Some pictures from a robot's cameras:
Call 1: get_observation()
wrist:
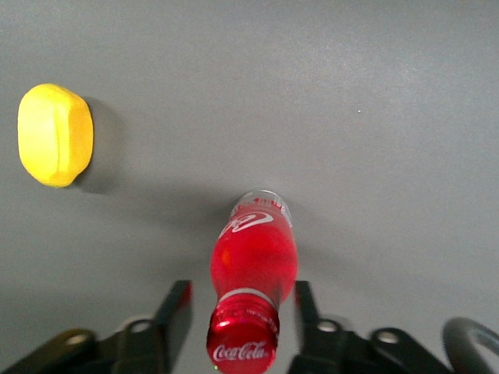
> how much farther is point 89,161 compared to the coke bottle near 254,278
6.1 in
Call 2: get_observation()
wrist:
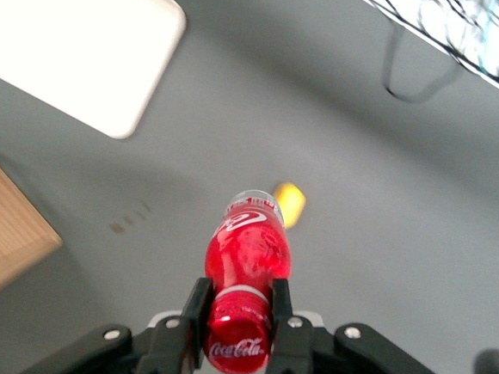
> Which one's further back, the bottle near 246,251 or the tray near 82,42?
the tray
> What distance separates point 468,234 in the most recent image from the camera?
26.5 in
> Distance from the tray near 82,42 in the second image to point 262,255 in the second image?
23.8 in
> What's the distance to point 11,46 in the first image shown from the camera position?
11.1 in
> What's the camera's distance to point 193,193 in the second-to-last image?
11.6 in
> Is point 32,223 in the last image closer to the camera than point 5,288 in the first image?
no
